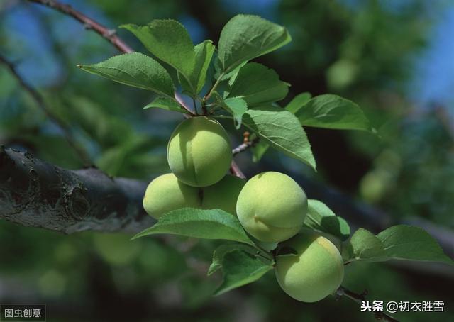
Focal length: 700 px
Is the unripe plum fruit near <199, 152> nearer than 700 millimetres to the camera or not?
yes
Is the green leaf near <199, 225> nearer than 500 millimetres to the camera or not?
yes
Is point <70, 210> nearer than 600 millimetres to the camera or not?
yes
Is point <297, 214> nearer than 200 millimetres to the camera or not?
no
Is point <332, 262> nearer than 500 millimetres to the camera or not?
yes
